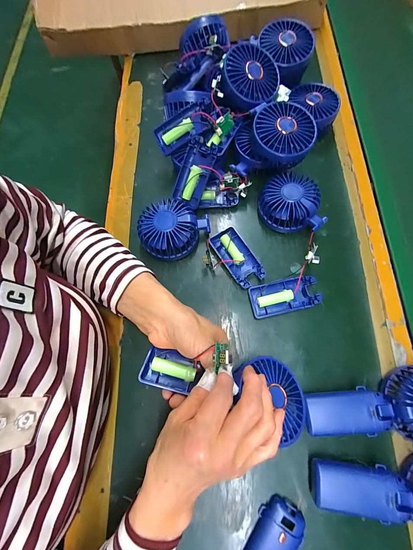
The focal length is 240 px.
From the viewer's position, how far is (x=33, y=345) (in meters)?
0.184

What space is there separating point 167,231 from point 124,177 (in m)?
0.162

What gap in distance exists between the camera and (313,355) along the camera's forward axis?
315 millimetres

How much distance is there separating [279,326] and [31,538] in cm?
30.3

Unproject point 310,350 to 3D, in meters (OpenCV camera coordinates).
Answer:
(0.141, 0.102, 0.318)

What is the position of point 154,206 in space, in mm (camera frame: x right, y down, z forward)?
(-72, -96, 345)

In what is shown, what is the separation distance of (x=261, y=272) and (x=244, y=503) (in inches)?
10.86

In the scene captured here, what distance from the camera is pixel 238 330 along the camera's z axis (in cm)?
33.3

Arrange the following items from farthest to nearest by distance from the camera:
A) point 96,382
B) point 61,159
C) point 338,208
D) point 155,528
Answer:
point 61,159
point 338,208
point 96,382
point 155,528

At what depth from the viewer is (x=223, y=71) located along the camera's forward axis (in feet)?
1.161

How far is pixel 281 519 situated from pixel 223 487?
0.218 feet

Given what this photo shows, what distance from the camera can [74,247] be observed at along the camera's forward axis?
11.88 inches

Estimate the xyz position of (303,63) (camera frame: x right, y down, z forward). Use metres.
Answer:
(0.153, -0.327, 0.377)

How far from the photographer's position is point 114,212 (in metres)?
0.396

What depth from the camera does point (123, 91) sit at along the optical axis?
1.605 feet

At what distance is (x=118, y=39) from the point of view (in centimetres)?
47.5

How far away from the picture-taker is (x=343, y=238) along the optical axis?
362 mm

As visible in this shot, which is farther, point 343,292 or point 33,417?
point 343,292

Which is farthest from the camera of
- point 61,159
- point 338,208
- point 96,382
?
point 61,159

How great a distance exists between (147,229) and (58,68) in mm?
1928

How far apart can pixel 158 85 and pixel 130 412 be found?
1.893 feet

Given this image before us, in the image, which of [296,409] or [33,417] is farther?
[296,409]
